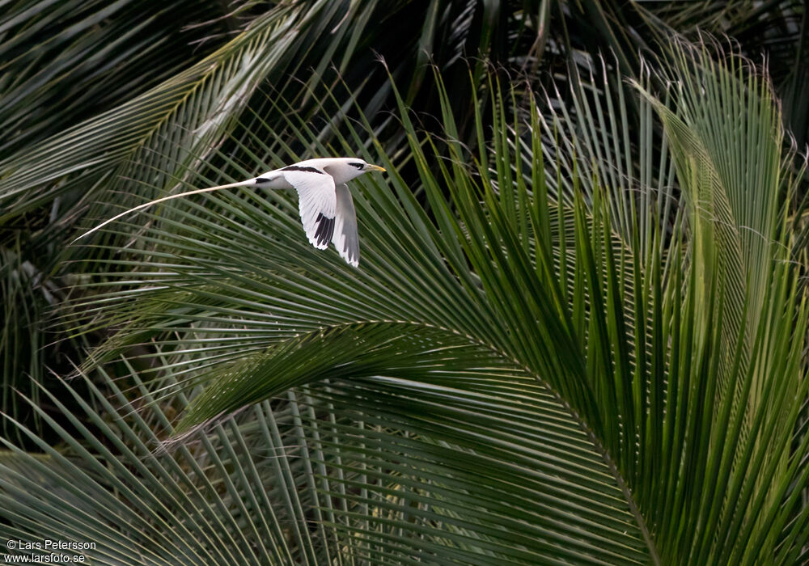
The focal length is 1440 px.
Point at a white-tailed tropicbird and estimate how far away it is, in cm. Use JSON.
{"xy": [311, 196], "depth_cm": 330.6}
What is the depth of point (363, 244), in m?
3.397
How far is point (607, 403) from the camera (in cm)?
293.5
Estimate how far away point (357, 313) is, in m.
3.274
